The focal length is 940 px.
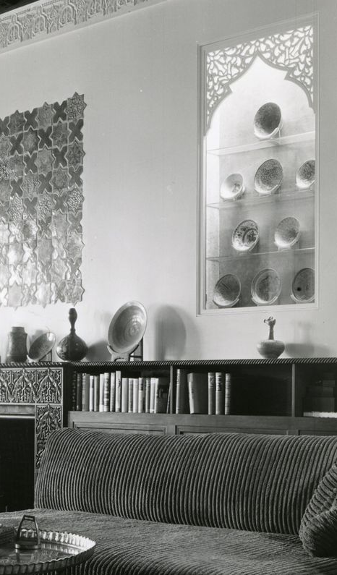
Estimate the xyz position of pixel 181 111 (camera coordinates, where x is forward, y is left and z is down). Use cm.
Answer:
(618, -8, -114)

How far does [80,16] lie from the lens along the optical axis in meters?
6.85

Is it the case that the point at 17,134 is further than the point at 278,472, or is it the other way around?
the point at 17,134

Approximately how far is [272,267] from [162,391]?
1019mm

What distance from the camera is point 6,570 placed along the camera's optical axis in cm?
329

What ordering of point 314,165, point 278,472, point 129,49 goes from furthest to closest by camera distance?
point 129,49
point 314,165
point 278,472

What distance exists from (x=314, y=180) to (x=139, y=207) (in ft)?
4.38

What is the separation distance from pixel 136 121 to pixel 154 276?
108 centimetres

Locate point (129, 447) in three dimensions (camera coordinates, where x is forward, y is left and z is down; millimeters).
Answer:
(5255, 222, 904)

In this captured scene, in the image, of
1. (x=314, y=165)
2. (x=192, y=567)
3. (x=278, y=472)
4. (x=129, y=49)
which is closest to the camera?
(x=192, y=567)

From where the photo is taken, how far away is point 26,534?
384 centimetres

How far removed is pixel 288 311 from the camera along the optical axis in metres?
5.52

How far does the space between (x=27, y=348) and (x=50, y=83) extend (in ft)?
6.43

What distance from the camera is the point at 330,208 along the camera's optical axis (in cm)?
538

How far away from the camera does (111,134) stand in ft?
21.5

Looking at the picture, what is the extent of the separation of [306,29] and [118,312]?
7.00 ft

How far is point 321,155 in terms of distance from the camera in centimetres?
544

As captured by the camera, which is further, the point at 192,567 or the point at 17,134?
the point at 17,134

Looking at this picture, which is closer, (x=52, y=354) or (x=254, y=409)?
(x=254, y=409)

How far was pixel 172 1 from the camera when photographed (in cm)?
633

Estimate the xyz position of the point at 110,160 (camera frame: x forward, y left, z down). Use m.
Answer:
(6.55, 0.40, -0.88)

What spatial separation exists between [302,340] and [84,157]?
225 cm

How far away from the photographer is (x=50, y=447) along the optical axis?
5659 millimetres
